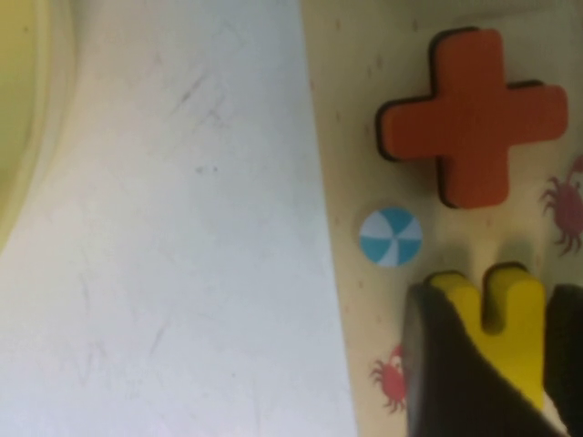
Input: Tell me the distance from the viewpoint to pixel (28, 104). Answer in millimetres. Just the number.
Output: 112
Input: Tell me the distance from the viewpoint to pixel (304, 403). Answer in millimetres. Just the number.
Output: 133
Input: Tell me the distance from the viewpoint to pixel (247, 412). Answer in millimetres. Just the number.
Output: 133
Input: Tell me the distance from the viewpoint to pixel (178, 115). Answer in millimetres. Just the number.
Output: 118
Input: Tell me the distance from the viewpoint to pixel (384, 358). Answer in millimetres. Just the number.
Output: 125
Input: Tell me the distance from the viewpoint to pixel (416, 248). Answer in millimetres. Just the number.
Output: 119
